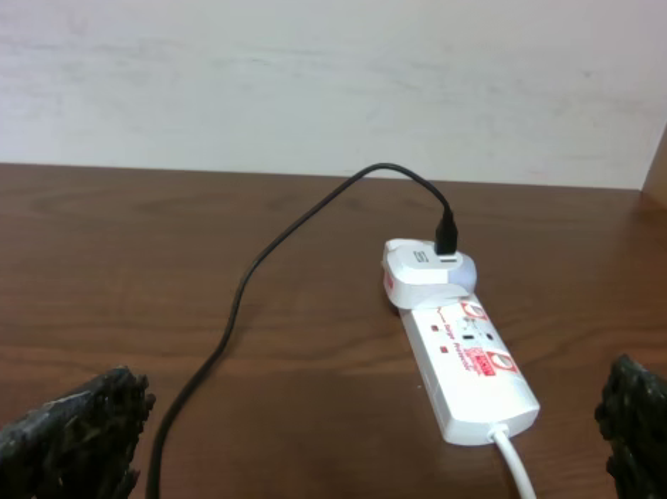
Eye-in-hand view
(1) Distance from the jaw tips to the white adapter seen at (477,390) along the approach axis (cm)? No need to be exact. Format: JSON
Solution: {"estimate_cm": 15}
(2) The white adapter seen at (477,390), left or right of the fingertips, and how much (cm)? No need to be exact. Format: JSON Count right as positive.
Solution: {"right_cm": 7}
